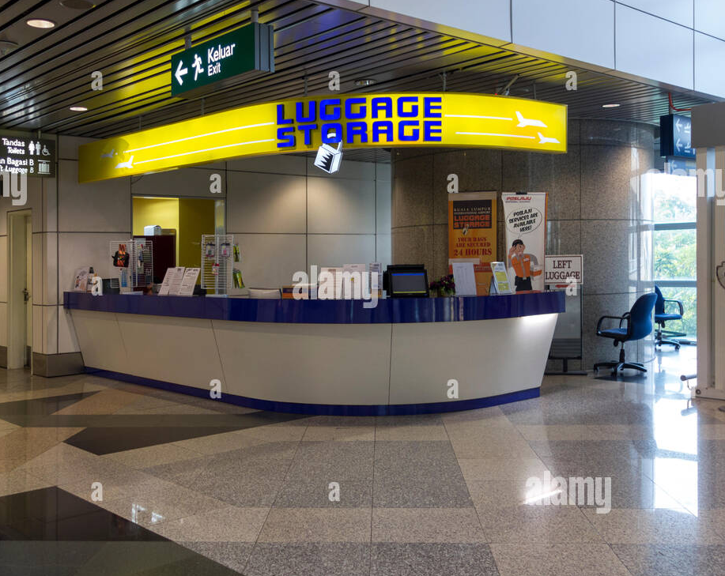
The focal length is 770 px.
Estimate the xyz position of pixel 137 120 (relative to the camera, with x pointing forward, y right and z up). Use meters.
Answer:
(9.43, -2.73, 2.03)

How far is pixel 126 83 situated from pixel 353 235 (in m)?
5.94

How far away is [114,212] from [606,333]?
6445 mm

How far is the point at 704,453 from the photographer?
5608 millimetres

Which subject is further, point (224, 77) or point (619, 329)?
point (619, 329)

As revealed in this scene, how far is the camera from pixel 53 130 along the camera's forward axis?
962cm

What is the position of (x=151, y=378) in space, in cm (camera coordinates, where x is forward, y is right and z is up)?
(877, -243, -104)

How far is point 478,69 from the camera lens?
7.67 m

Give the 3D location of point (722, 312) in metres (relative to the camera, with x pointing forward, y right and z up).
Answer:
(7.97, 3.64, -0.25)

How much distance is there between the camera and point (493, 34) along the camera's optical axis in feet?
22.1

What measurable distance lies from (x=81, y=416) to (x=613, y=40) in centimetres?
637

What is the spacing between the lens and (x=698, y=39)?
30.0 ft

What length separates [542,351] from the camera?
8030 millimetres

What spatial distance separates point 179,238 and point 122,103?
547 centimetres

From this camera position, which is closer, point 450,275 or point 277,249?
point 450,275

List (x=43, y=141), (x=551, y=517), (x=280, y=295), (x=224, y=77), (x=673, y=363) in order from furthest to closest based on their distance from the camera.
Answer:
(x=673, y=363) > (x=43, y=141) > (x=280, y=295) > (x=224, y=77) > (x=551, y=517)

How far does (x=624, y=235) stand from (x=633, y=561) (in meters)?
6.85

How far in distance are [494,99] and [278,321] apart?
9.47 ft

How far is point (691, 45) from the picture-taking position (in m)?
9.02

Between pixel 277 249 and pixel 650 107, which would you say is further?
pixel 277 249

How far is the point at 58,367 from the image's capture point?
32.1ft

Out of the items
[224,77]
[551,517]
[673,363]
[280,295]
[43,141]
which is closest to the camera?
[551,517]

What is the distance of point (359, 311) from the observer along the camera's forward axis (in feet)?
22.2
